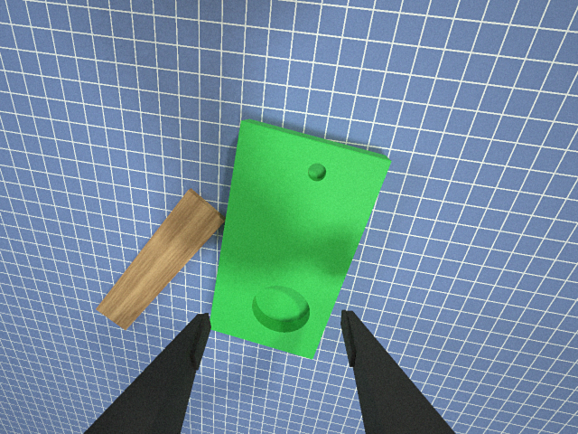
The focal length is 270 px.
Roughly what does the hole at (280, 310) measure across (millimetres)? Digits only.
42
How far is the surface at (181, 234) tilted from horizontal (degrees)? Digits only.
0
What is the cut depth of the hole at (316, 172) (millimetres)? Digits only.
6
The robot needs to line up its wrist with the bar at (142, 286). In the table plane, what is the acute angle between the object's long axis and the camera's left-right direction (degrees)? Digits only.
48
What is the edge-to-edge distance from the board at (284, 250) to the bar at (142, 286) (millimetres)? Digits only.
4
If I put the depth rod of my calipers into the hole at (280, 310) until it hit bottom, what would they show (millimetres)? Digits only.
11
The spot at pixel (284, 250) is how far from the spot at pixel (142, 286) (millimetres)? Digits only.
132
